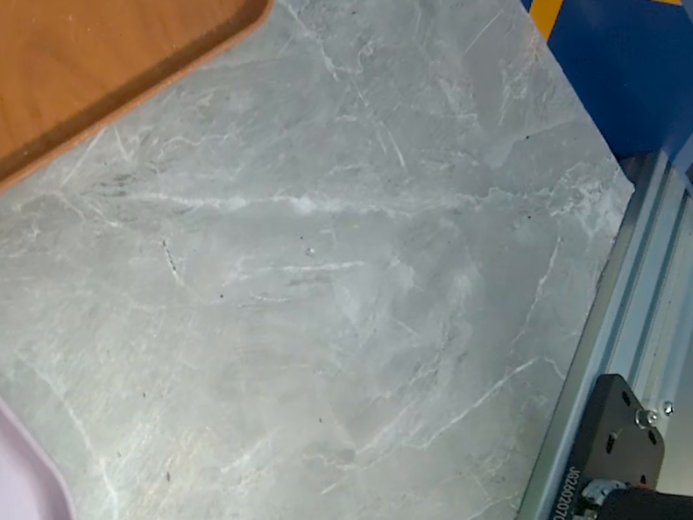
In this image, the depth of the surface at [591, 401] is roughly 44.1 cm.
Between the surface at [436, 26] and the surface at [175, 138], the one closer to the camera is the surface at [175, 138].
The range from the camera to the surface at [625, 292] is 50.6 cm.
The z-distance from the camera to the surface at [449, 498] is 33.3 cm.
